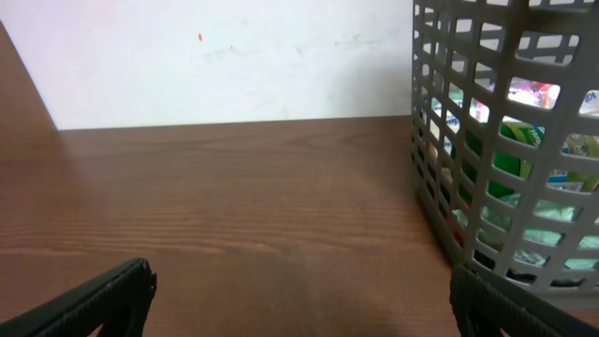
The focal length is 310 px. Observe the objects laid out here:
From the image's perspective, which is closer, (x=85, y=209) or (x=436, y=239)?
(x=436, y=239)

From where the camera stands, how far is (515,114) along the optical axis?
0.17 metres

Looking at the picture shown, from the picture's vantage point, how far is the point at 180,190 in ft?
1.43

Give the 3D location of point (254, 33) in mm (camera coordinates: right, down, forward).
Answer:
(-84, -242, 539)

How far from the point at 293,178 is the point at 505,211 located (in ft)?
0.94

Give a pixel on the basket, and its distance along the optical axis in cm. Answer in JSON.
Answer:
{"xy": [496, 140], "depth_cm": 18.4}

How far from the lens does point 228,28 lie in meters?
0.54

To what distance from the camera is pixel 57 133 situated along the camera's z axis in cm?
64.1

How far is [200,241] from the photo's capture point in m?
0.35

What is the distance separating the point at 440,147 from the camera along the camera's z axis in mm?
270

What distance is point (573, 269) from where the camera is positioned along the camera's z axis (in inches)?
8.36

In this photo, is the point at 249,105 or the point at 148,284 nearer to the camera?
the point at 148,284

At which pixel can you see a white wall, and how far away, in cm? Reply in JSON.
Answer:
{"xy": [233, 56], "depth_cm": 56.2}

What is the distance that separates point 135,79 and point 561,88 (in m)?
0.65

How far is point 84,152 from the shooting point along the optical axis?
55.6 cm

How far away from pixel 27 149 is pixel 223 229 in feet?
1.65

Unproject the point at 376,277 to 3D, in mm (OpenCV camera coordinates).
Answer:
(72, 104, 290)

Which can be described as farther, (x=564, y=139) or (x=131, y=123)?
(x=131, y=123)
